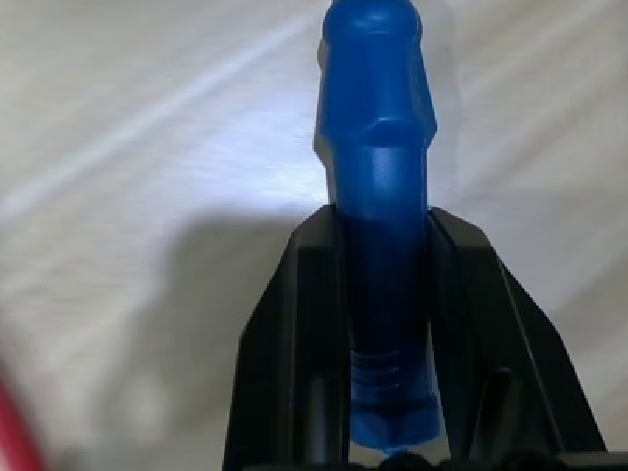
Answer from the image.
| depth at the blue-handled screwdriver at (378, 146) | 12 centimeters |
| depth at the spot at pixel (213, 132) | 14 centimeters |
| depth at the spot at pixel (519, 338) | 9 centimeters |
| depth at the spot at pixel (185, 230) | 14 centimeters |
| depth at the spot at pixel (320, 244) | 11 centimeters |
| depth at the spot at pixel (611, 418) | 15 centimeters |
